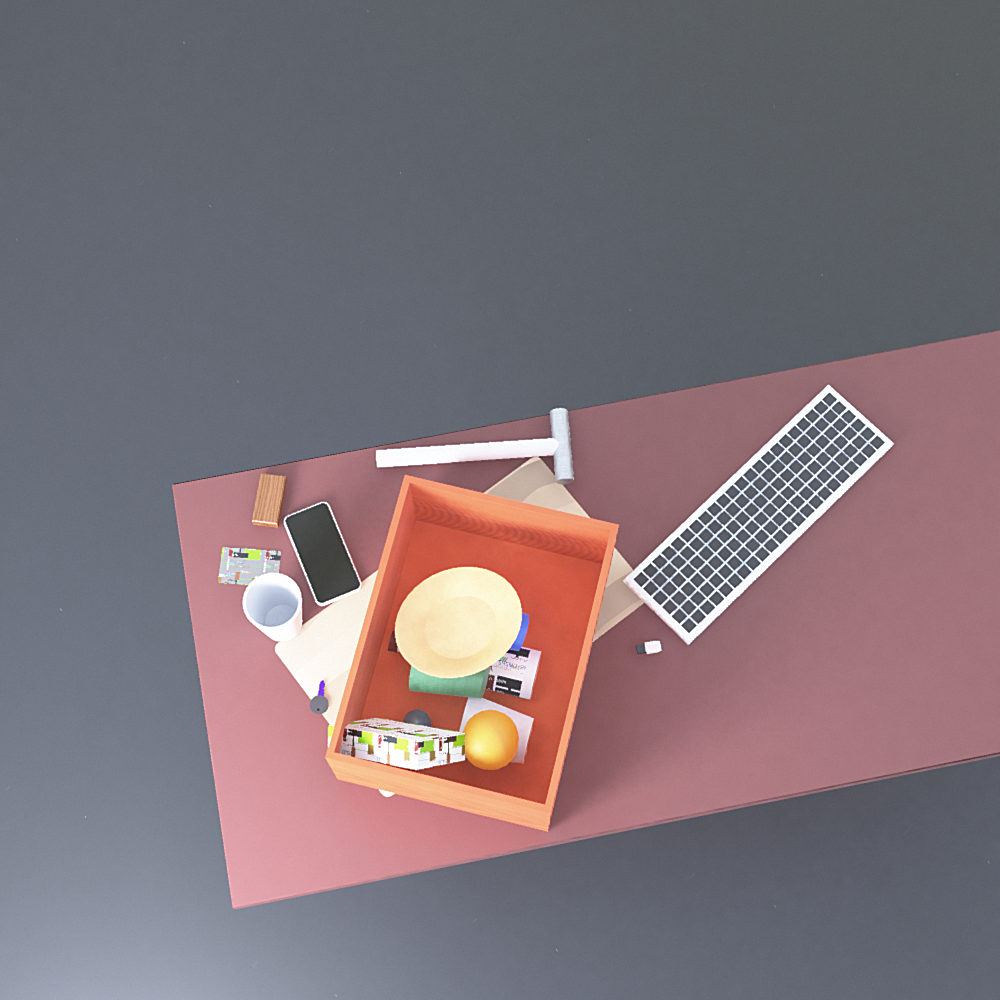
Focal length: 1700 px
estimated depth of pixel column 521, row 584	2.5 m
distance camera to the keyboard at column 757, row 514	2.5 m
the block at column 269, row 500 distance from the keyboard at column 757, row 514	0.7 m
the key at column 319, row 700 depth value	2.4 m
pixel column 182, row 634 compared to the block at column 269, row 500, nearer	the block at column 269, row 500
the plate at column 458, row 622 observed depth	2.3 m
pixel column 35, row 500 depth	3.3 m
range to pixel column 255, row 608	2.4 m
